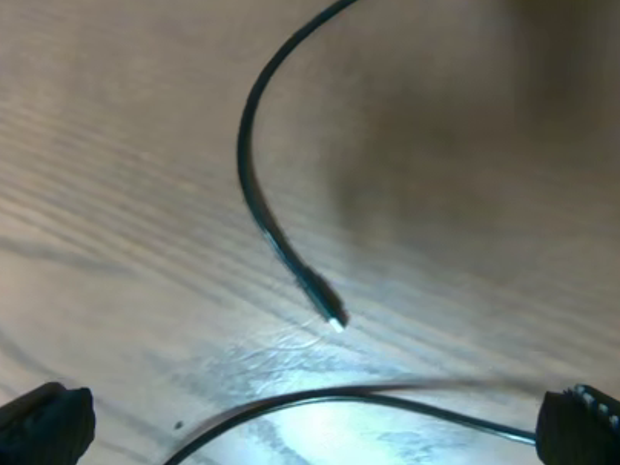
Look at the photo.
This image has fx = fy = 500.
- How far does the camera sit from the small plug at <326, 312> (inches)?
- Roughly 9.0 inches.
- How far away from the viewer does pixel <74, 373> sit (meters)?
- About 0.254 meters from the camera.
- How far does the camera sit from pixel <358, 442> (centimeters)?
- Depth: 22.6 centimeters.
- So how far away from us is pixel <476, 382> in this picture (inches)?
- Roughly 8.5 inches.
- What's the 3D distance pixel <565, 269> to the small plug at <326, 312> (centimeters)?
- roughly 10.6 centimeters
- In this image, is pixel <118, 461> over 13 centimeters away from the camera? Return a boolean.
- True
